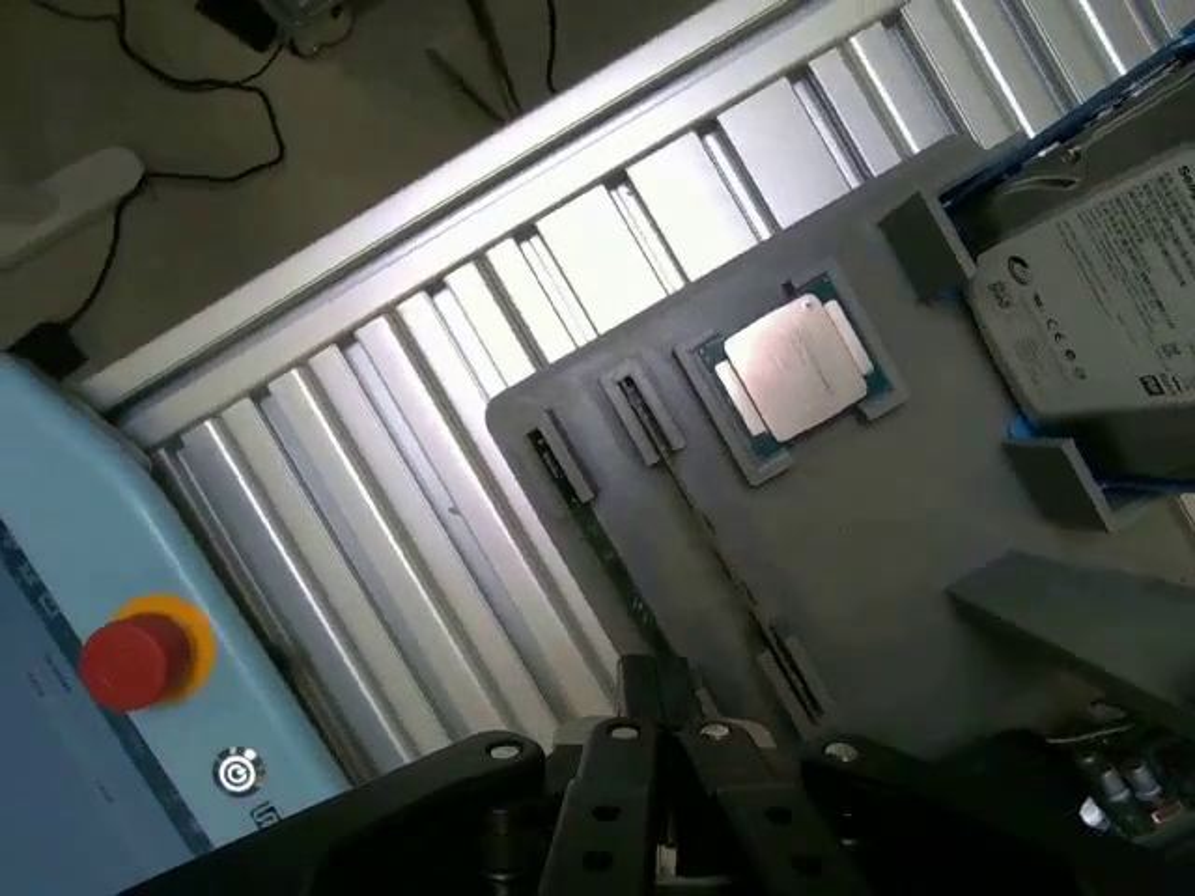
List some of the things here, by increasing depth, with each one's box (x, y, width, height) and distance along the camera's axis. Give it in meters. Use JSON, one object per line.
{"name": "blue control box", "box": [0, 355, 347, 541], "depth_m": 0.245}
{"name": "gray plastic tray", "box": [489, 138, 706, 616], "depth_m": 0.270}
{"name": "white power strip", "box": [0, 147, 144, 124], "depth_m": 1.147}
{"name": "black power adapter", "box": [7, 321, 81, 60], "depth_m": 1.166}

